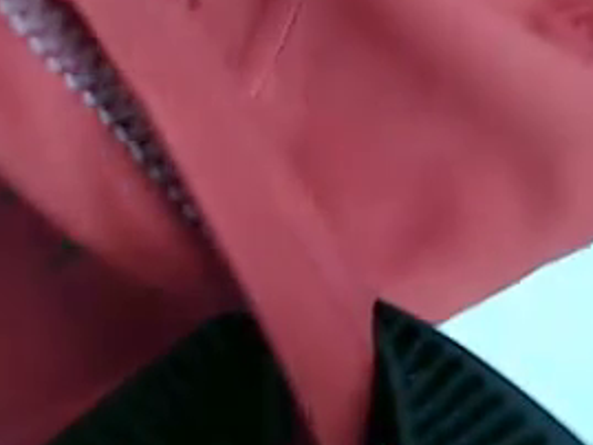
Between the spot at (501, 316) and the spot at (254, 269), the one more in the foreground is the spot at (254, 269).
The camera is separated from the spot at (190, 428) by 10.6 cm.
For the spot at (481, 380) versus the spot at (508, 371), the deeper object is the spot at (508, 371).
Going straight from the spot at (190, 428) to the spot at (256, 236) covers 2.9 cm.
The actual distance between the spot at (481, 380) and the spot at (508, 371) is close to 12.0 cm.
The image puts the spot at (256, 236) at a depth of 12.6 cm.
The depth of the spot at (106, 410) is 10.8 cm.
